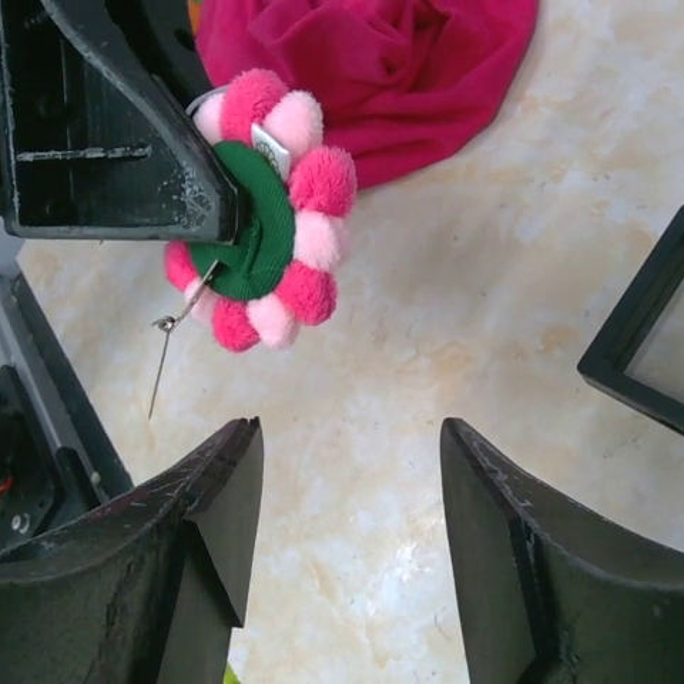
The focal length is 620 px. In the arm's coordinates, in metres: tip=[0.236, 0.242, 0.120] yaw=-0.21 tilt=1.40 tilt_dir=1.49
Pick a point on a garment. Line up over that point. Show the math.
Garment: at (402, 63)
Spot straight below the gripper: (529, 514)
Error right in the image ≈ -0.013 m
Error up in the image ≈ 0.203 m
Image right, in the arm's axes = (cos(yaw), sin(yaw)) = (cos(-0.21), sin(-0.21)) = (0.978, -0.208)
Image up, in the arm's axes = (-sin(yaw), cos(yaw)) = (0.208, 0.978)
Move = error right × image right + error up × image up = -0.013 × (0.978, -0.208) + 0.203 × (0.208, 0.978) = (0.030, 0.201) m
New position = tip + move = (0.236, 0.242) + (0.030, 0.201) = (0.266, 0.443) m
Distance to move = √(0.030² + 0.201²) = 0.203 m
Lined up to begin with (within 0.02 m)? 0.203 ≥ 0.02, so no
